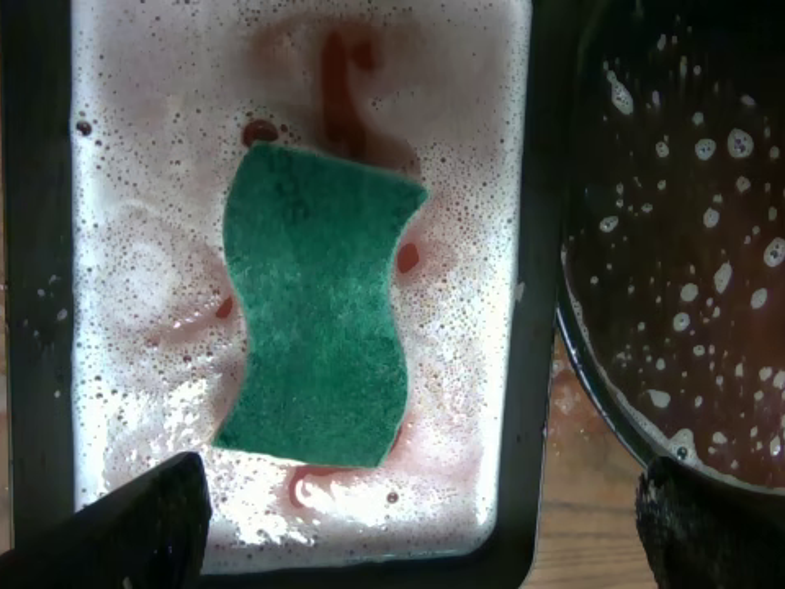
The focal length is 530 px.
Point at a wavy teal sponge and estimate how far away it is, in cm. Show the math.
Location: (319, 211)
Opposite edges: (300, 461), (330, 160)
Size in pixels = √((330 − 300)² + (461 − 160)²) = 302 px
Real size ≈ 11.4 cm
Distance from the camera = focal length × real size ÷ size in pixels = 530 × 11.4 ÷ 302 = 20.0 cm
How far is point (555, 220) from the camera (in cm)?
23.3
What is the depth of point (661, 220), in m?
0.247
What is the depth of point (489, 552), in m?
0.246
